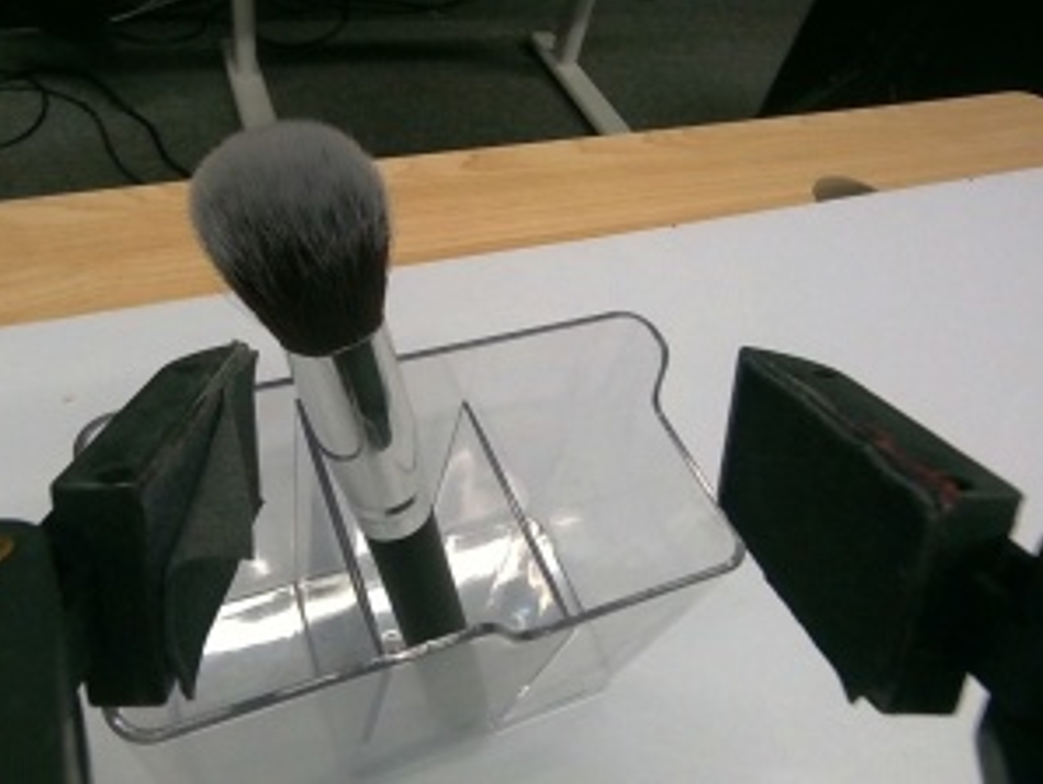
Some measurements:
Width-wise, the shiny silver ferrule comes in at 1.9 centimeters.
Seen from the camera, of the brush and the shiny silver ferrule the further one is the shiny silver ferrule.
